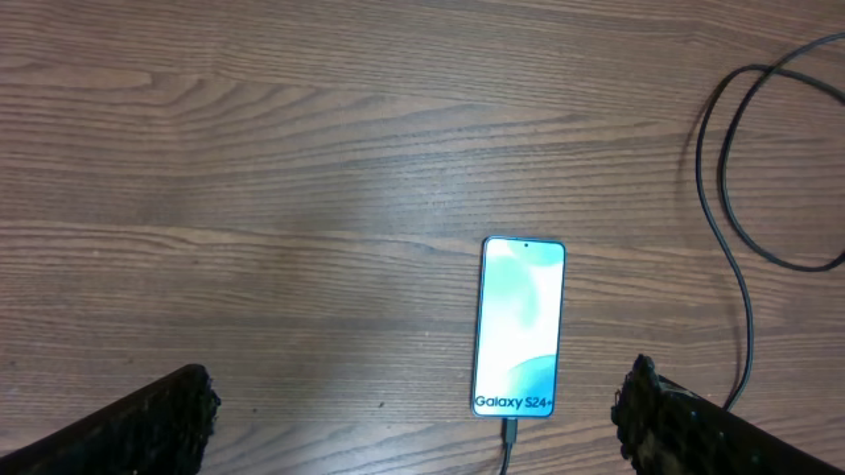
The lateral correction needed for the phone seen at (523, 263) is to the right.
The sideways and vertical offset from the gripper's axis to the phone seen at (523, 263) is 8.8 centimeters to the right and 11.4 centimeters down.
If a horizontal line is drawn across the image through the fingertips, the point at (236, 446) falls below it.
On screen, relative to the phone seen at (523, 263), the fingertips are lower.
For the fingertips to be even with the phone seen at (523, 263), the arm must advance 25.9 centimeters.
